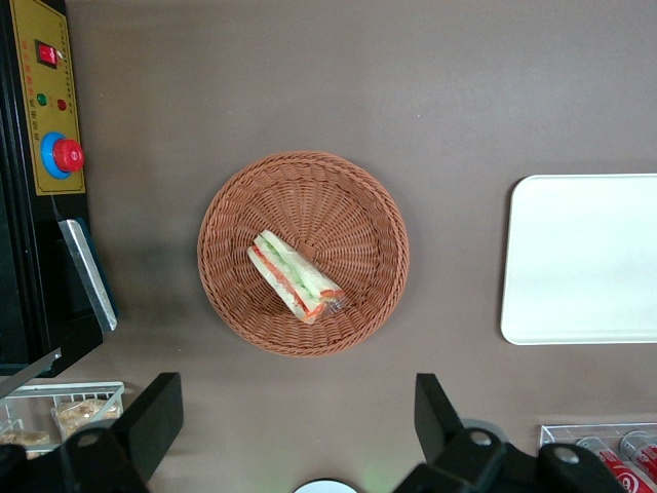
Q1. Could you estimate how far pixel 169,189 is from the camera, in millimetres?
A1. 585 mm

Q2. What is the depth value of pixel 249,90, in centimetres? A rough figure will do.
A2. 56 cm

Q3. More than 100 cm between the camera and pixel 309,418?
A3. nope

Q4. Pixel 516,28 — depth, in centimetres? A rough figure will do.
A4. 54 cm

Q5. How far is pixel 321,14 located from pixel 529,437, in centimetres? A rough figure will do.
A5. 74 cm

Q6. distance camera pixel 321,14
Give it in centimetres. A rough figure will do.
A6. 53 cm

